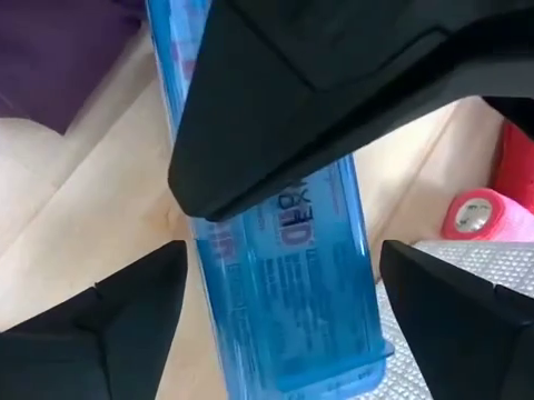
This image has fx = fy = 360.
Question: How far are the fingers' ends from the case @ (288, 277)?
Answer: I estimate 0.008 metres.

